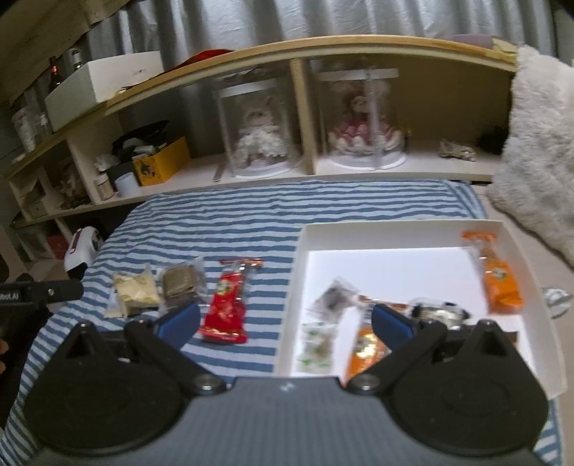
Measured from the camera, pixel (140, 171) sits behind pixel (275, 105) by 15.6 cm.
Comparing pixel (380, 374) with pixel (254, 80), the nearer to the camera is pixel (380, 374).
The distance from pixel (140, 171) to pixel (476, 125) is 102.8 cm.
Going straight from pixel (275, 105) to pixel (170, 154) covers 37.8 cm.
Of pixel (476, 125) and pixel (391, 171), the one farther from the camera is pixel (476, 125).
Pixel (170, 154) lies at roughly 71.8 cm from the camera.
